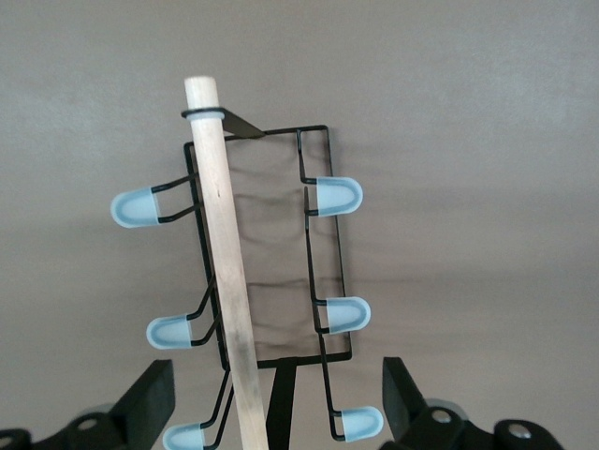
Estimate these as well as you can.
1. Quick one: pixel 332,202 or pixel 288,27, which is farther out from the camera? Return JSON.
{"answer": "pixel 288,27"}
2. Please determine how far apart pixel 175,236 and pixel 288,27 are. In millimetres, please. Return JSON.
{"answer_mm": 214}
3. How much distance lies between pixel 578,409 and pixel 332,202, point to point? In millimetres, please. Return JSON.
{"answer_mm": 381}
4. Report the depth value at pixel 377,84. In millimetres, please. Return JSON.
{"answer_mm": 317}
5. What is the depth value of pixel 175,236? In millimetres, please. Return JSON.
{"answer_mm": 347}
